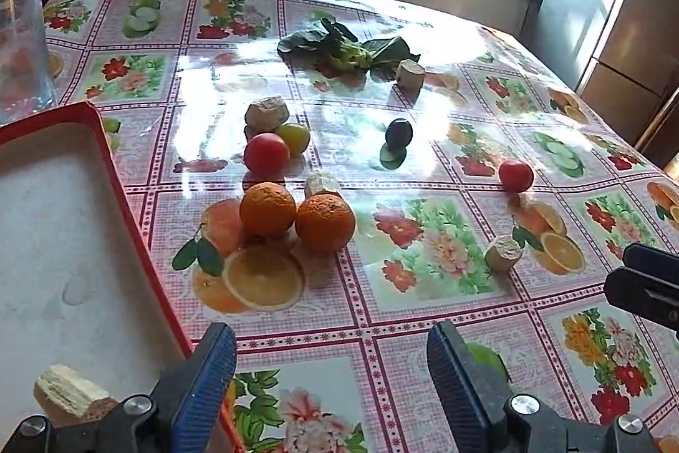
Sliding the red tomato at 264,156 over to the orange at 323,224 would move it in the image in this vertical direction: down.
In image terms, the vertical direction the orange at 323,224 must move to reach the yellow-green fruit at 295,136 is up.
